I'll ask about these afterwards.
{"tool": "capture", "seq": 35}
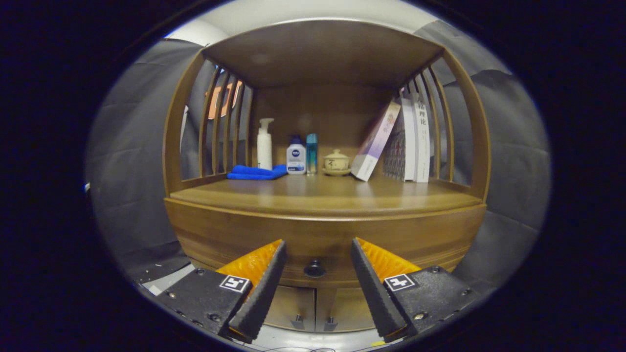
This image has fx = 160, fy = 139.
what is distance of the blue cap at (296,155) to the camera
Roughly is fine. 470mm
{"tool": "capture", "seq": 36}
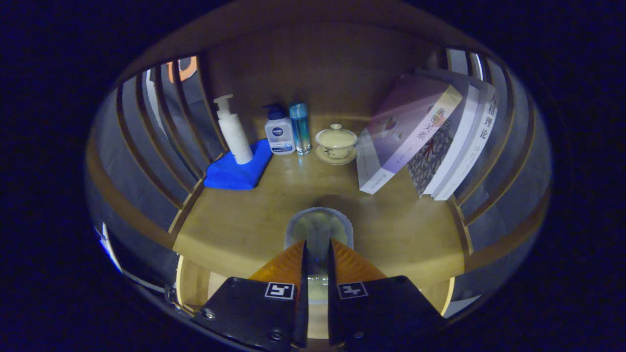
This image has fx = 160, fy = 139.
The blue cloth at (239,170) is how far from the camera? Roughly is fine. 293mm
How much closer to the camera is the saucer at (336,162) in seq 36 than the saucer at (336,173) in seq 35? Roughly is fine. 120mm
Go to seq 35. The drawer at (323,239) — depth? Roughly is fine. 155mm
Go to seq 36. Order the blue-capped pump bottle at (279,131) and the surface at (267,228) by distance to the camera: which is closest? The surface at (267,228)
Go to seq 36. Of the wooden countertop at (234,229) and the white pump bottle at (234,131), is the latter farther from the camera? Yes
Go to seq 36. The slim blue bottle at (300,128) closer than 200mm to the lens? No
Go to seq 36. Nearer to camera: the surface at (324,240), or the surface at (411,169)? The surface at (324,240)
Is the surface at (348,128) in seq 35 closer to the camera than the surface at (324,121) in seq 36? No
